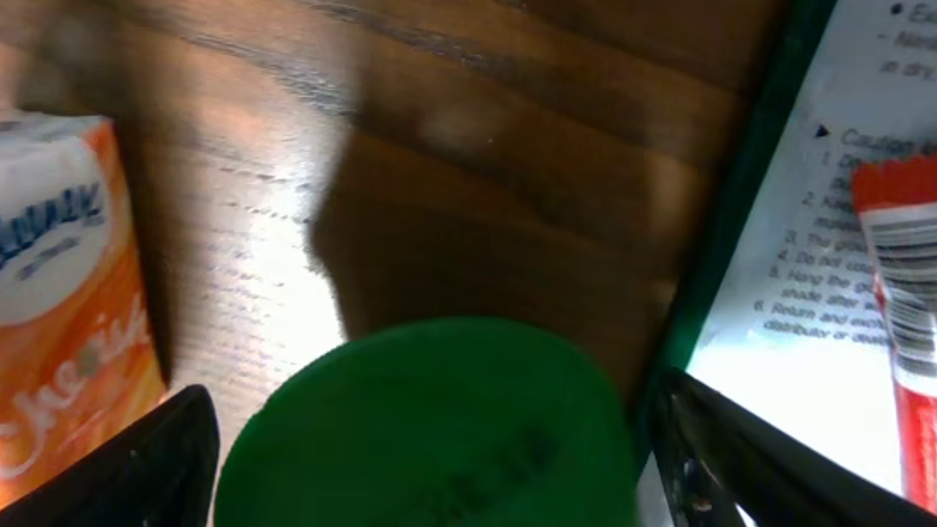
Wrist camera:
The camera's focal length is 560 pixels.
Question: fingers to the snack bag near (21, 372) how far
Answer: It's 65 mm.

